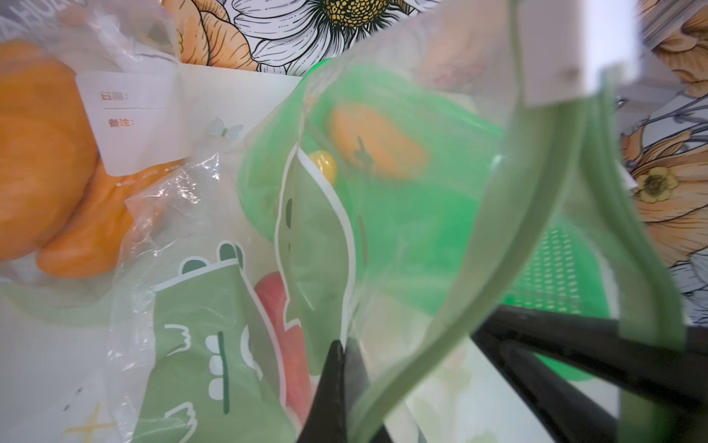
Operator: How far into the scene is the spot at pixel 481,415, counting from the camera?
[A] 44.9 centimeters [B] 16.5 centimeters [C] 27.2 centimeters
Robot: C
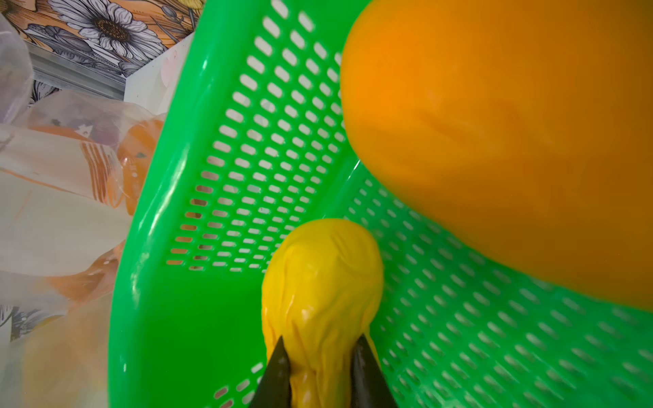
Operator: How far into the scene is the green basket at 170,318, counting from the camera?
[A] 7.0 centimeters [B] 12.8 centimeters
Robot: B
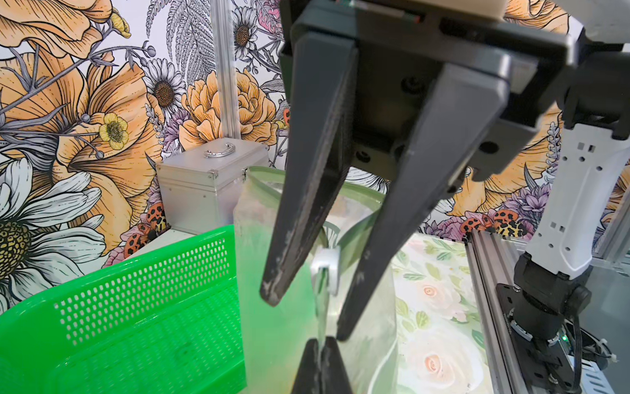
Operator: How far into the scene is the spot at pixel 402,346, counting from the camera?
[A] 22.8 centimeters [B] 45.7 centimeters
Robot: B
